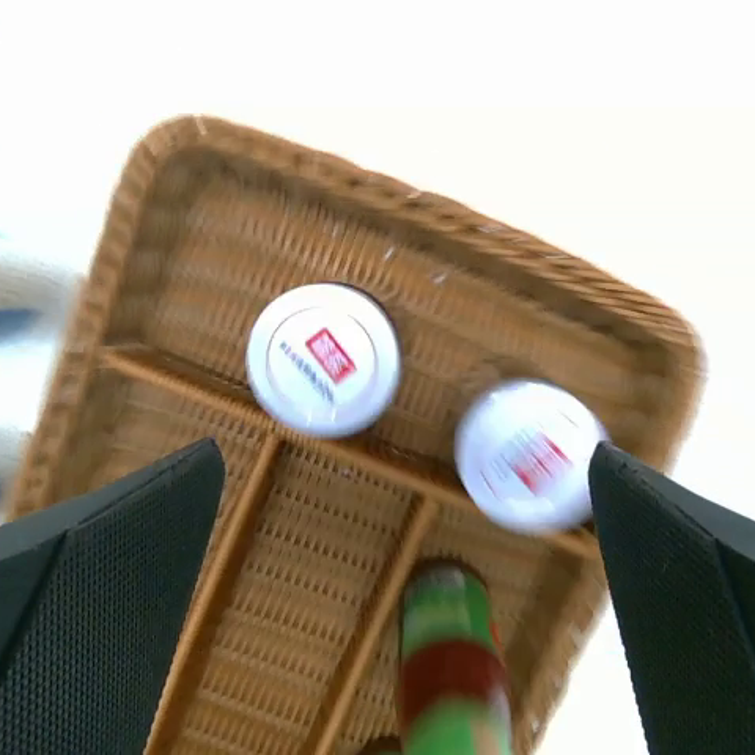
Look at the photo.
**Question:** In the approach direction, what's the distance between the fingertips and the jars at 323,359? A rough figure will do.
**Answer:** 8 cm.

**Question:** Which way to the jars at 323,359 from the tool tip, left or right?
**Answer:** Left.

